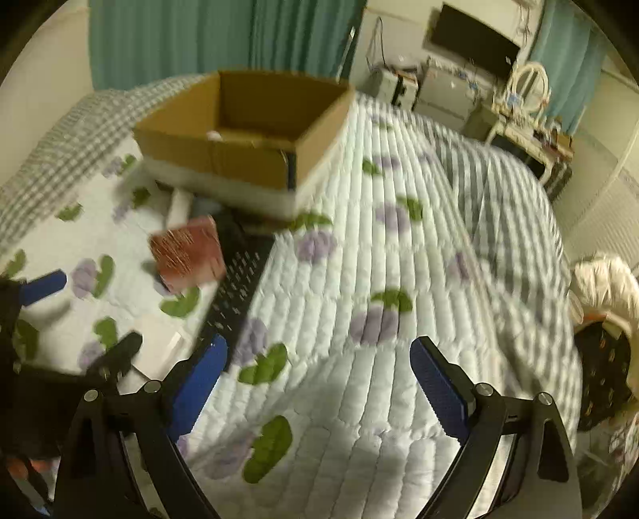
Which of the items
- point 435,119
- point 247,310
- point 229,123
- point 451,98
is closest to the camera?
point 247,310

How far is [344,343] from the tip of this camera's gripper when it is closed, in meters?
0.068

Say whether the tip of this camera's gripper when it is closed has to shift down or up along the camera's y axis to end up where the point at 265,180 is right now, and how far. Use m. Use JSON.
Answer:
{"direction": "up", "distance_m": 0.114}

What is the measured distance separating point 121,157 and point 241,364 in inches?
15.08

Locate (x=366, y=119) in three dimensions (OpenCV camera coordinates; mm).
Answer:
(92, -288, 408)

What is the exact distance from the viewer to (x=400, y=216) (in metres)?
0.271

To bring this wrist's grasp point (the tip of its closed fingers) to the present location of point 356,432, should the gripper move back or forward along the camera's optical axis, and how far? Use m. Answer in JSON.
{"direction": "back", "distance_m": 0.019}

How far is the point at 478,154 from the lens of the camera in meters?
0.305

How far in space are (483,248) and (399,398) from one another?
0.179m

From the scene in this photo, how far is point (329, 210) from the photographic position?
0.920 ft

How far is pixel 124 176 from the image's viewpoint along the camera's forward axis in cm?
27.1

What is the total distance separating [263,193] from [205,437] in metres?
0.220

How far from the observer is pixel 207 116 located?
0.308m

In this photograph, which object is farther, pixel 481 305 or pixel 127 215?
pixel 127 215

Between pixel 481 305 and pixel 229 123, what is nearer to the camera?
pixel 481 305

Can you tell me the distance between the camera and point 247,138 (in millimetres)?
340

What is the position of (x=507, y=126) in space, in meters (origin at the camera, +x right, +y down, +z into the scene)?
(1.358, -1.025, 1.162)

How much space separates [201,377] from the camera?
3.15 inches

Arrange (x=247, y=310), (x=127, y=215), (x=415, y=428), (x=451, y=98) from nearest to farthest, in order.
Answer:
(x=415, y=428) < (x=247, y=310) < (x=127, y=215) < (x=451, y=98)

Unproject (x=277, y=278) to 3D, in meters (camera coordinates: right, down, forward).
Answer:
(-0.040, 0.010, 0.236)

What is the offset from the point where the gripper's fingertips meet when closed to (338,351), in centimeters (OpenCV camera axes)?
(1.4, 2.9, 5.8)

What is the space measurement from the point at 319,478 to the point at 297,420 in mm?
42

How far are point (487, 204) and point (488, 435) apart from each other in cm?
28.4

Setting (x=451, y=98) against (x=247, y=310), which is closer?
(x=247, y=310)

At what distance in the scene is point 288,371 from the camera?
183 mm

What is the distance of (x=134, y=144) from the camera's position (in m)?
0.297

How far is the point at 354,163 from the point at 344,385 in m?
0.295
